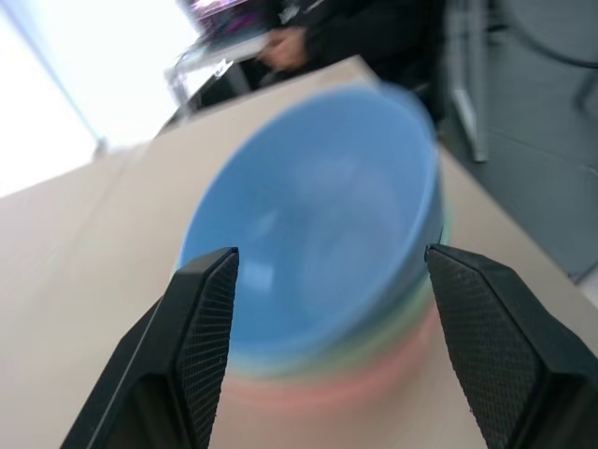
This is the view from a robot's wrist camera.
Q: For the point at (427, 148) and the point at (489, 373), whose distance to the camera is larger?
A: The point at (427, 148)
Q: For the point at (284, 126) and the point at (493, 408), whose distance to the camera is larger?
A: The point at (284, 126)
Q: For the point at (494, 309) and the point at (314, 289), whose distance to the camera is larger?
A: The point at (314, 289)
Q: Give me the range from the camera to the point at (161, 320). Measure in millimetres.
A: 66 millimeters
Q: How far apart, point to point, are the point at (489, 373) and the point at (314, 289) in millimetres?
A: 128 millimeters
